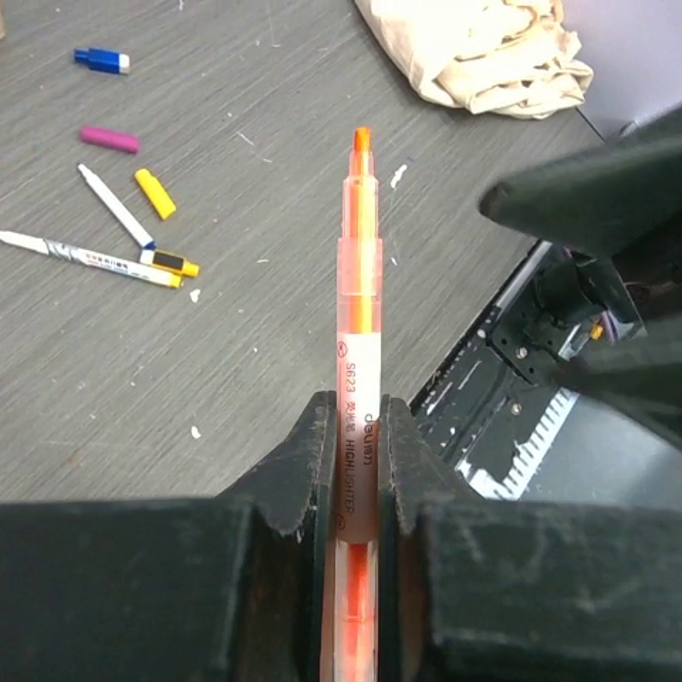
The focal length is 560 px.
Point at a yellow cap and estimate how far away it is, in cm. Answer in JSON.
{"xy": [148, 181], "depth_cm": 43.4}
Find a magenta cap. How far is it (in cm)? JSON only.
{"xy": [94, 135], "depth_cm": 42.6}
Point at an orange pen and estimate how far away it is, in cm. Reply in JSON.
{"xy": [358, 276], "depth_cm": 12.2}
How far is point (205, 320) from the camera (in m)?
0.436
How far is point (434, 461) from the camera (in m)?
0.099
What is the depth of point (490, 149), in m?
0.607
